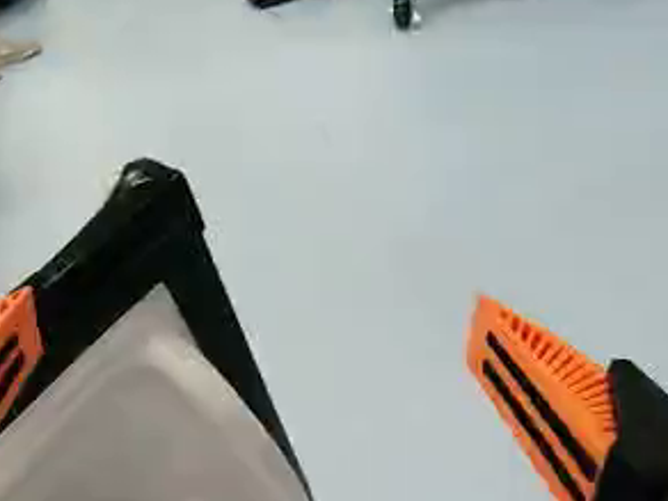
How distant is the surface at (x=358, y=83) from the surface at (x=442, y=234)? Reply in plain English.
The straight-line distance between the surface at (x=442, y=234) and the surface at (x=358, y=83) is 0.75 m.
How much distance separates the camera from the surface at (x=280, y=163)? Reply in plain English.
Looking through the camera, the surface at (x=280, y=163) is about 1.54 m away.
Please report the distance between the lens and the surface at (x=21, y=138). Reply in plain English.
Along the camera's viewing axis, the surface at (x=21, y=138) is 1.90 m out.
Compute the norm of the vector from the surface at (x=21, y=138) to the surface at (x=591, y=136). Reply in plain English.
The actual distance between the surface at (x=21, y=138) and the surface at (x=591, y=136) is close to 1.88 m.
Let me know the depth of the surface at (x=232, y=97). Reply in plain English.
Relative to the camera, the surface at (x=232, y=97) sits at a depth of 1.86 m.
